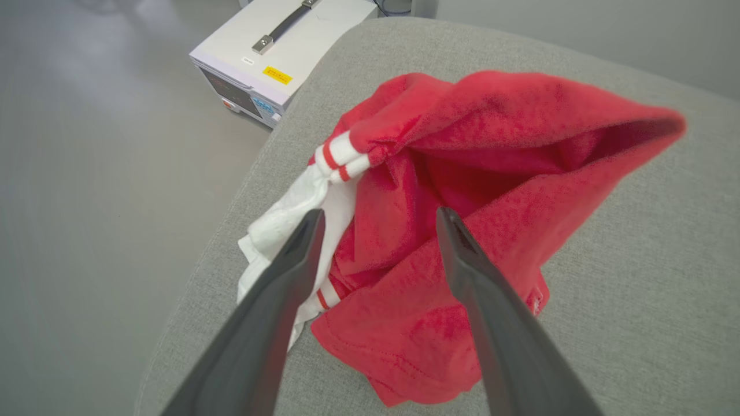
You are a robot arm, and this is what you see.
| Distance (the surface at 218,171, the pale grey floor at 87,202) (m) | 0.338 |
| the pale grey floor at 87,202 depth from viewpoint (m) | 0.666 |
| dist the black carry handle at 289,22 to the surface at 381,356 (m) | 0.667 |
